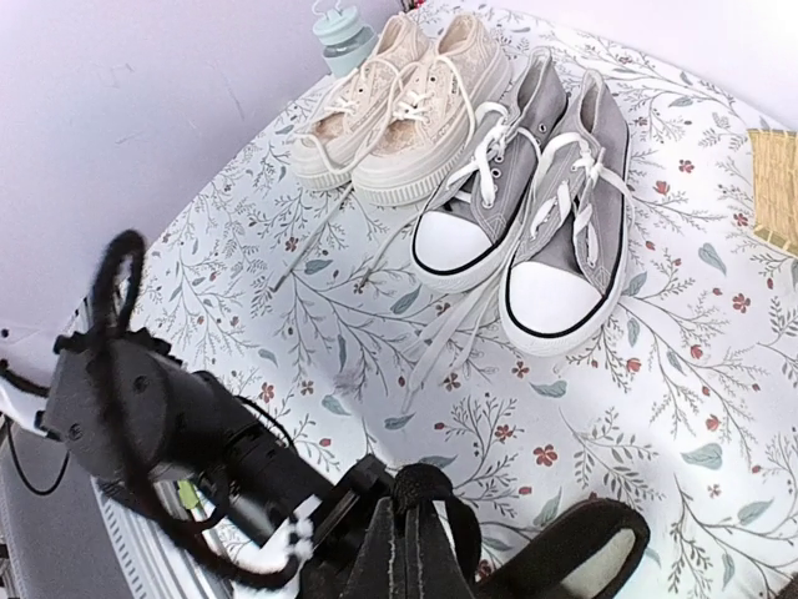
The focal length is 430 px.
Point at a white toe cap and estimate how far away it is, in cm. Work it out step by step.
Pixel: (552, 300)
Opposite edges: (508, 288), (588, 314)
Size in pixels = √((588 − 508)² + (314 − 288)²) = 84 px
Actual size ≈ 6.0 cm
Distance = focal length × actual size / size in pixels = 430 × 6.0 / 84 = 30.7 cm
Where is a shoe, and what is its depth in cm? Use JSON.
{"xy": [469, 224], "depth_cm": 33.0}
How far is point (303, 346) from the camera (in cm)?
39.2
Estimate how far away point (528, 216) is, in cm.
32.4
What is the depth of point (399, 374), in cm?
34.6
